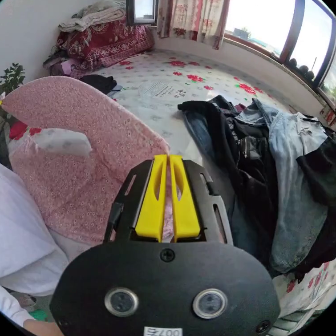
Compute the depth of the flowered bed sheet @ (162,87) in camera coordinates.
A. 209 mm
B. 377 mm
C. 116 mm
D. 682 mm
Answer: D. 682 mm
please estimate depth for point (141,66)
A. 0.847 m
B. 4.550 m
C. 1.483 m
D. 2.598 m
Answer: A. 0.847 m
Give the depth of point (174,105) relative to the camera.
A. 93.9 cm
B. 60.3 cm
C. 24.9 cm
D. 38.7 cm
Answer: B. 60.3 cm
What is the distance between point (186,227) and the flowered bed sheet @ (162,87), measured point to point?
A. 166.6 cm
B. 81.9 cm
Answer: B. 81.9 cm
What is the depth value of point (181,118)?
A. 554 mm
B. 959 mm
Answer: A. 554 mm
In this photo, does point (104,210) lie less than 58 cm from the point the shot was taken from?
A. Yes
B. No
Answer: A. Yes
